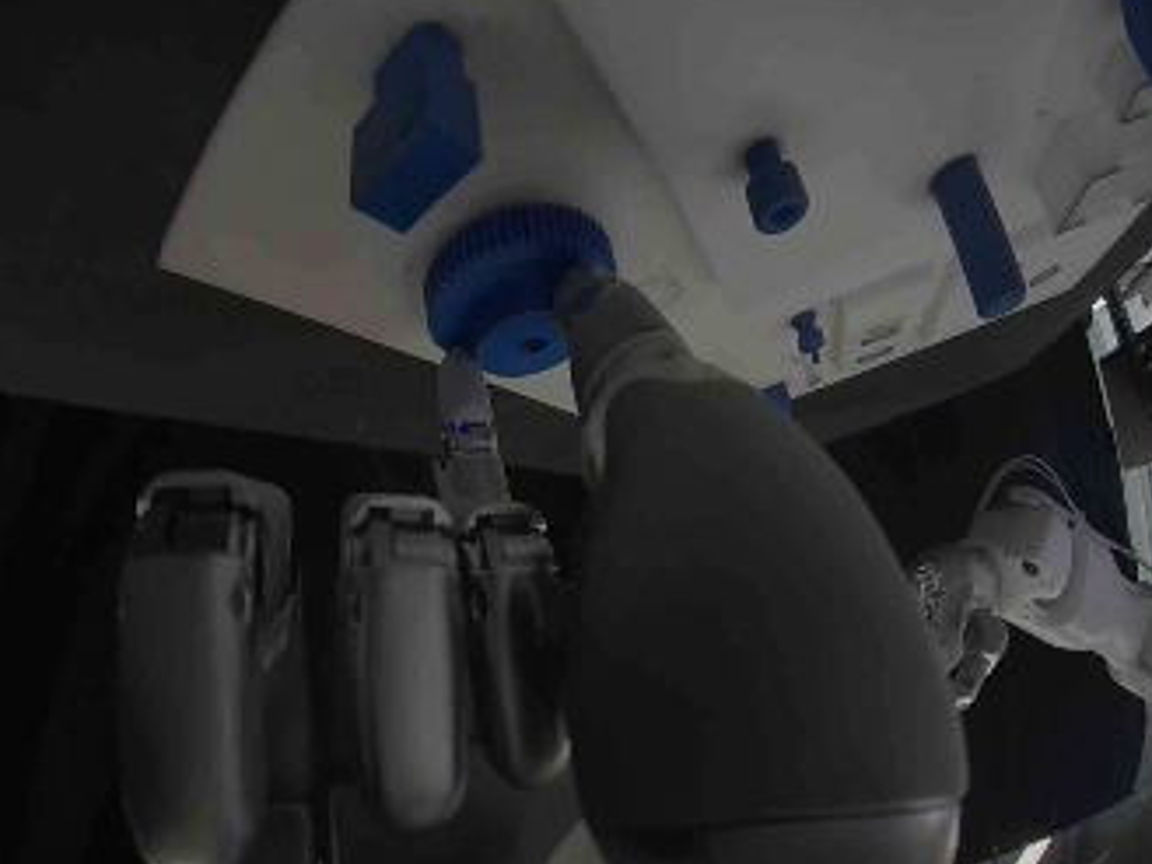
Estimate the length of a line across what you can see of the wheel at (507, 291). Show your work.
True span ≈ 4.5 cm
Edges: (474, 354), (555, 204)
Span in pixels = sqrt((555 - 474)^2 + (354 - 204)^2) = 170 px
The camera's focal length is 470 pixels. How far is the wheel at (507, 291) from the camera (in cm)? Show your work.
Depth = focal length * true span / span in pixels = 470 * 4.5 / 170 = 12.4 cm
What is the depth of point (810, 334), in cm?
21.4
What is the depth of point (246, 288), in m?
0.116
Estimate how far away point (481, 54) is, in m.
0.077
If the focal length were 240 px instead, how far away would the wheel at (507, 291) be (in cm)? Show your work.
Depth = focal length * true span / span in pixels = 240 * 4.5 / 170 = 6.4 cm
